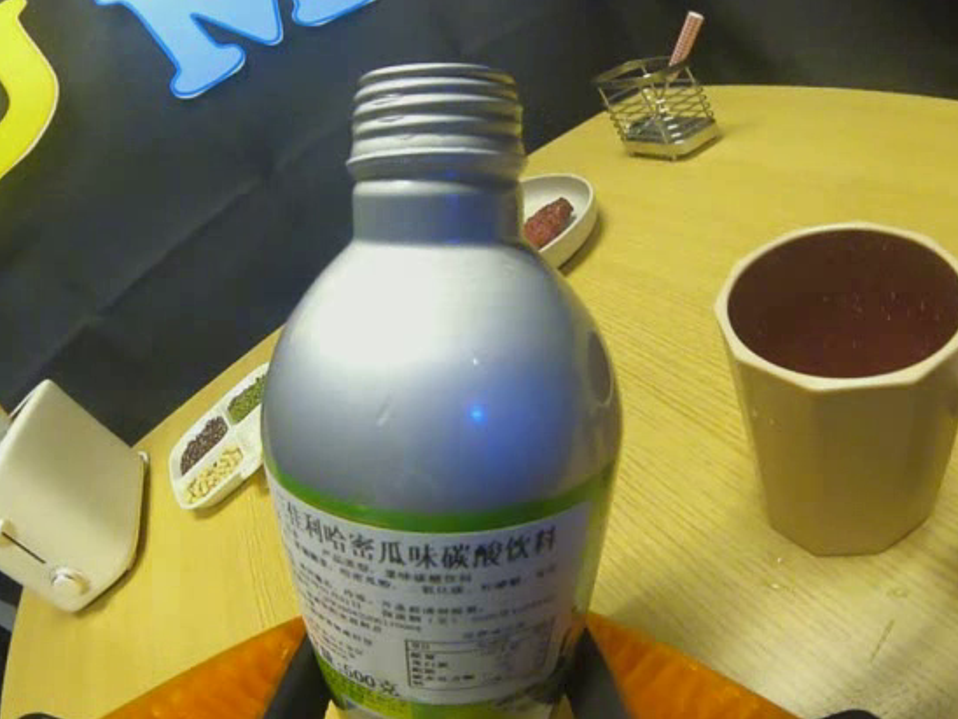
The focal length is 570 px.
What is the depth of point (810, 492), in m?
0.160
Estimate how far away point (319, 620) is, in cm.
10.1
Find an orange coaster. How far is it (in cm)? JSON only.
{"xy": [205, 700], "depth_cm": 9.5}
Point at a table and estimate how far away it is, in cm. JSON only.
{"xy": [888, 656], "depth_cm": 14.0}
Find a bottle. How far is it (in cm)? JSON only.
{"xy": [441, 448], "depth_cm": 7.6}
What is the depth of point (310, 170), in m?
0.689
